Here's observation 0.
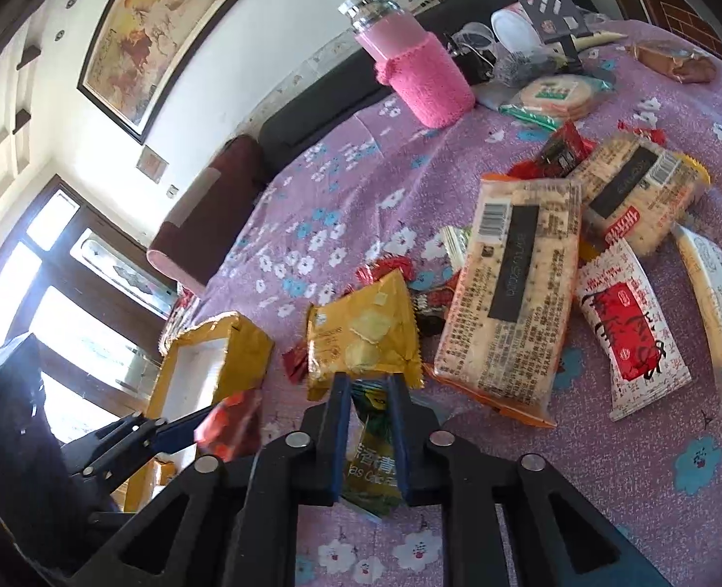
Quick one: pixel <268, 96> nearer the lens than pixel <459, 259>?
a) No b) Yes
a
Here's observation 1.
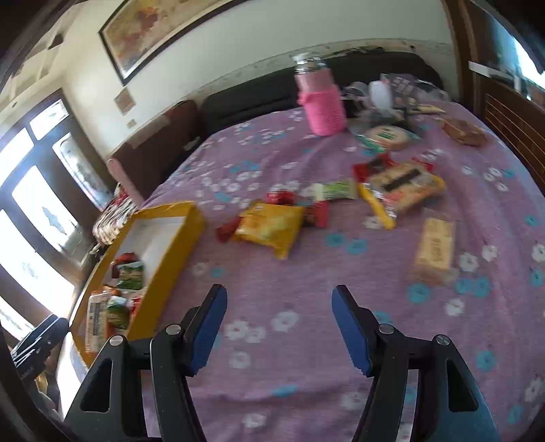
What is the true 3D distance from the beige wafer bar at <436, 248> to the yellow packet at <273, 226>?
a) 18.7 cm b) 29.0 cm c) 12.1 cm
a
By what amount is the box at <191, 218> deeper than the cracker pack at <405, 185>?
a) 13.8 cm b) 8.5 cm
b
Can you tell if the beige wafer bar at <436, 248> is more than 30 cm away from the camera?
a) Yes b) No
b
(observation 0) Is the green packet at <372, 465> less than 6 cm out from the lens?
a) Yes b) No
b
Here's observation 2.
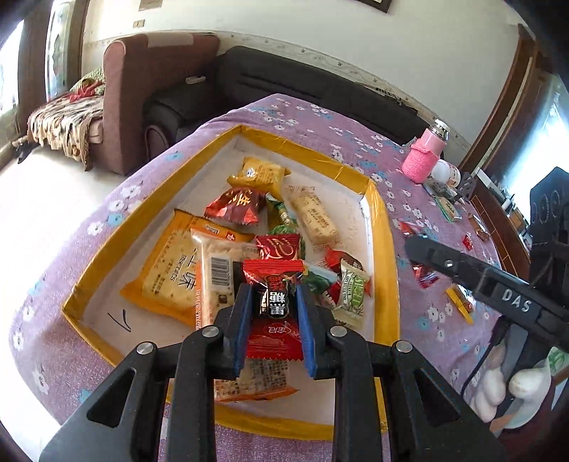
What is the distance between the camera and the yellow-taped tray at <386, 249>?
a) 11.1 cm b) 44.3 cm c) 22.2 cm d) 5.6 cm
c
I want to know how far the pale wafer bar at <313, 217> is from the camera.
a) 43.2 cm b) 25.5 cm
b
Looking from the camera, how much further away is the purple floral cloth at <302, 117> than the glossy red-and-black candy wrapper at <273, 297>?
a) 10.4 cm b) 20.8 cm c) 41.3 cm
c
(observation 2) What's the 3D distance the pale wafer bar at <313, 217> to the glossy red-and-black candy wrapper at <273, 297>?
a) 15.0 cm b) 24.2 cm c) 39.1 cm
a
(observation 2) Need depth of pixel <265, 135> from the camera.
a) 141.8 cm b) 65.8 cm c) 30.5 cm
c
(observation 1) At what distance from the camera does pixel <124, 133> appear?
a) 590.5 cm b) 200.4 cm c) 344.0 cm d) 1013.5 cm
b
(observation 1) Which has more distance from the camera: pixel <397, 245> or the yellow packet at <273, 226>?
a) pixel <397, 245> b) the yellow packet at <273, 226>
b
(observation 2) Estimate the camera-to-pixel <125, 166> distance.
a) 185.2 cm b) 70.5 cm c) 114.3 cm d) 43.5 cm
c
